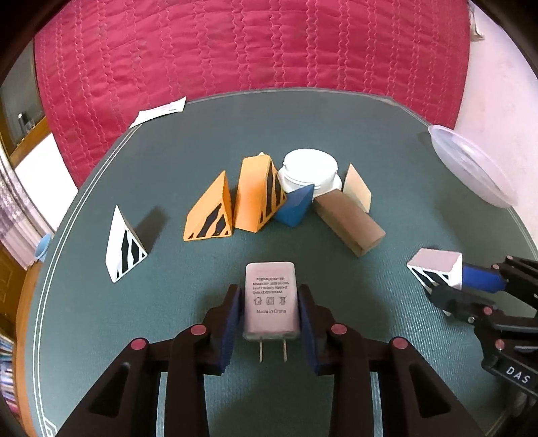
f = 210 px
Suppose we store range-from-camera for the blue block at pixel (x=290, y=214) and the white power adapter. Which gets the maximum of the two ranges, the white power adapter or the blue block at pixel (x=290, y=214)?
the blue block
If the photo is revealed on screen with a downward wipe, which of the blue block at pixel (x=290, y=214) or the white power adapter shows up first?
the blue block
If you ran a tape measure from the lens to each object, which of the blue block at pixel (x=290, y=214) or the white power adapter would give the larger reading?
the blue block
